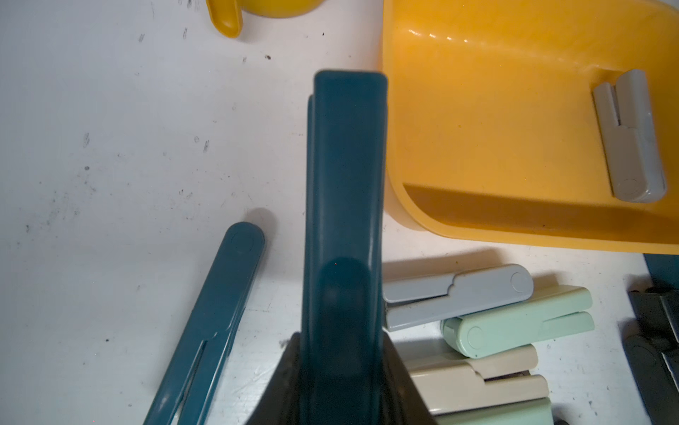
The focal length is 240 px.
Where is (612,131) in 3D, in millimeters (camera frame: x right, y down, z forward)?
(322, -89, 280)

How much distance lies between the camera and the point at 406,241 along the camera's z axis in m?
0.233

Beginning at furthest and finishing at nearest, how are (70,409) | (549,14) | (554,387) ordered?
(549,14) > (554,387) > (70,409)

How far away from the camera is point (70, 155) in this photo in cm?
20.1

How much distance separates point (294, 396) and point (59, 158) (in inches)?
10.78

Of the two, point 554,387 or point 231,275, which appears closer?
point 231,275

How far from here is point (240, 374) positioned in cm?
19.2

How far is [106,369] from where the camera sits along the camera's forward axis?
0.179m

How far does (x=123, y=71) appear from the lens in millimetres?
220

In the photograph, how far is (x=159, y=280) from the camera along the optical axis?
0.195 metres

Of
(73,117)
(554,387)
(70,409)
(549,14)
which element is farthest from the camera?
(549,14)

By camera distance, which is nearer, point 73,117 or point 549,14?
point 73,117

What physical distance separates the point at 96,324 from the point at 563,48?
54.1 centimetres

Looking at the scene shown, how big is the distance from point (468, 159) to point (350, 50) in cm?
17.1

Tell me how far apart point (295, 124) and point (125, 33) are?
0.183m

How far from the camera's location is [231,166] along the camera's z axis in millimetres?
220

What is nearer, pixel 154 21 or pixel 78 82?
pixel 78 82

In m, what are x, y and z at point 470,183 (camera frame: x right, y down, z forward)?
(0.138, -0.029, 0.252)

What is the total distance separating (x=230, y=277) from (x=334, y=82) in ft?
0.526

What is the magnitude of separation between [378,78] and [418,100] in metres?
0.221

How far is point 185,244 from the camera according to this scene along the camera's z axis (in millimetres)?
203

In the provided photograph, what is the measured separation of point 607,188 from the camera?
10.97 inches

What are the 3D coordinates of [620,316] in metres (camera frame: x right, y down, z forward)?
(0.296, 0.103, 0.255)
